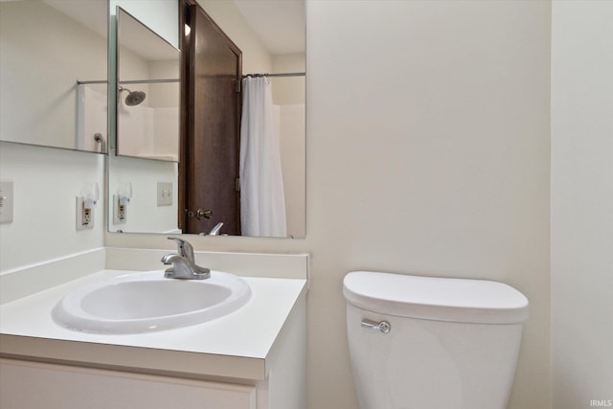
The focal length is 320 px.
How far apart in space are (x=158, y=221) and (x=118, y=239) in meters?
0.17

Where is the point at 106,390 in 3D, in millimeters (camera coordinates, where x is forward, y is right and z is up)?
(603, -380, -353)

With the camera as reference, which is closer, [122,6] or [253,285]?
[253,285]

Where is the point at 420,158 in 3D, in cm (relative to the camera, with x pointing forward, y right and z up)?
(98, 35, 14)

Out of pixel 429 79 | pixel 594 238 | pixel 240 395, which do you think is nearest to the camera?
pixel 240 395

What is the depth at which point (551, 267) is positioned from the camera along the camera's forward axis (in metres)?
0.93

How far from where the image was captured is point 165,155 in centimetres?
114

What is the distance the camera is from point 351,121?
1014 millimetres

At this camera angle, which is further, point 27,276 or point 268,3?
point 268,3

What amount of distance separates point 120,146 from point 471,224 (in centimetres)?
123

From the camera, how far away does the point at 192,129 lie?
111 cm

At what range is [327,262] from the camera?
40.6 inches

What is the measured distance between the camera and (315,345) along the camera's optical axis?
1042 mm

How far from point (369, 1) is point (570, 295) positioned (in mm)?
1030

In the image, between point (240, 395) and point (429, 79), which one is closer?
point (240, 395)

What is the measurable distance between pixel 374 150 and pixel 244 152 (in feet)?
1.40

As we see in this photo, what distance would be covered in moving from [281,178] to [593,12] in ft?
2.95

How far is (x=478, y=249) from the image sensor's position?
3.14ft

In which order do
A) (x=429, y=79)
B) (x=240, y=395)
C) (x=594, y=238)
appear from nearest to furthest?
(x=240, y=395) → (x=594, y=238) → (x=429, y=79)

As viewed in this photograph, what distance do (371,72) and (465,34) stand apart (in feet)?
0.97

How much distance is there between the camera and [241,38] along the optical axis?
3.47ft

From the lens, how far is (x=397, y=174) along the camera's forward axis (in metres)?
0.99

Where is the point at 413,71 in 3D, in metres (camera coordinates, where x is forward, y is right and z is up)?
(0.98, 0.33, 0.41)
